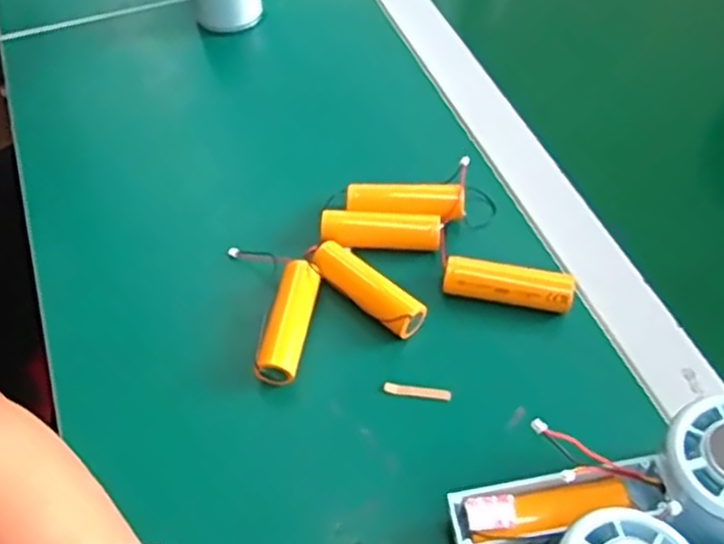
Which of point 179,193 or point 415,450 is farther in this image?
point 179,193

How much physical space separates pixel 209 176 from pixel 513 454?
280mm

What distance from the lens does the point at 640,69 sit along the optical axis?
49.66 inches

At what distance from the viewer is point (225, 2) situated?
0.574 metres

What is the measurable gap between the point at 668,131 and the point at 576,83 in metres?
0.183

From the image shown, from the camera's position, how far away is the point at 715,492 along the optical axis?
30.4 centimetres

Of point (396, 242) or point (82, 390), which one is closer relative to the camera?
point (82, 390)

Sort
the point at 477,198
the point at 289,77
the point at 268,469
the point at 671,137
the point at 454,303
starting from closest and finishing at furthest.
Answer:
the point at 268,469 → the point at 454,303 → the point at 477,198 → the point at 289,77 → the point at 671,137

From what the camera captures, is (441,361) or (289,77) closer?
(441,361)

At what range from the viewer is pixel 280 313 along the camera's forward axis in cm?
40.7

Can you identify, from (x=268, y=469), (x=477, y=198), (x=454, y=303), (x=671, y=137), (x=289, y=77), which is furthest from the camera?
(x=671, y=137)

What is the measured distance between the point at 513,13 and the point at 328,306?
1.090 metres

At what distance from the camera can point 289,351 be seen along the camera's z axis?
1.294 ft

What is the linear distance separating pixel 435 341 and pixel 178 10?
0.376m

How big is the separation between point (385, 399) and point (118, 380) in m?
0.147

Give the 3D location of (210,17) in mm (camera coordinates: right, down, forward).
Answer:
(-120, -200, 592)

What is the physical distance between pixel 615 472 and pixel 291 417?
163mm

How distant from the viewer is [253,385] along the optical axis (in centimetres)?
40.3

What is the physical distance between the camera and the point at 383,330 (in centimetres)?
42.0

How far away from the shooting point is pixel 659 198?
1287 millimetres

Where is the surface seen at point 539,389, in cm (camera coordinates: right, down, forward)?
(9.4, 6.3, 39.5)

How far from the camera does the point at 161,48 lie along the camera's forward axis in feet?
1.924

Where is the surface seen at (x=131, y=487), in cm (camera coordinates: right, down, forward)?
(-11.5, 10.7, 36.1)
